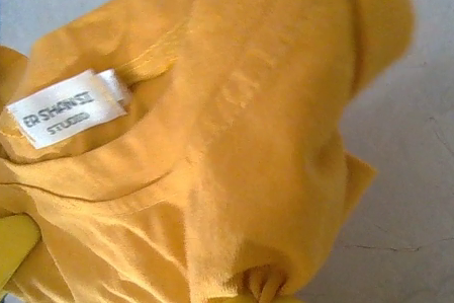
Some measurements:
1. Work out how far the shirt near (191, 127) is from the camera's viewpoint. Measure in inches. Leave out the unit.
3.9
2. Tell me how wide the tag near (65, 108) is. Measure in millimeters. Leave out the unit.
17
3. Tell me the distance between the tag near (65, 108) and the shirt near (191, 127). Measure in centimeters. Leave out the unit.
4.8
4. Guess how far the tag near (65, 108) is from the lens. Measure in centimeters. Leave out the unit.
12.0
